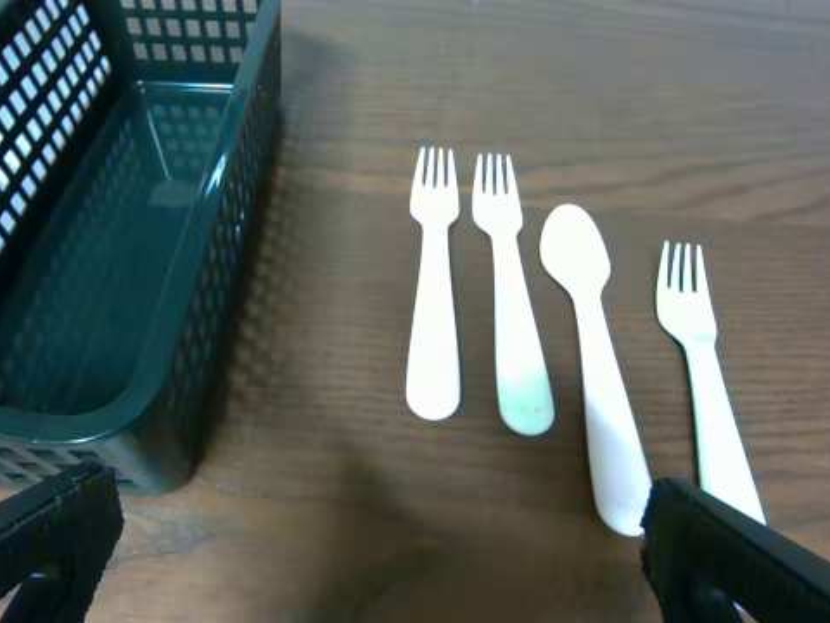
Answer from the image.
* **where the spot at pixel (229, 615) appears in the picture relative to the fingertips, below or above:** below
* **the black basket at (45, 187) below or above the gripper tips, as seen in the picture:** above
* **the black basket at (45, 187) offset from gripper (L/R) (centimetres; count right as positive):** -17
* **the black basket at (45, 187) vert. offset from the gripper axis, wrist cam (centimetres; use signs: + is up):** 1
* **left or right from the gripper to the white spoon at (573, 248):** right
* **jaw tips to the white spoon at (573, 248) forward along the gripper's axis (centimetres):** 20
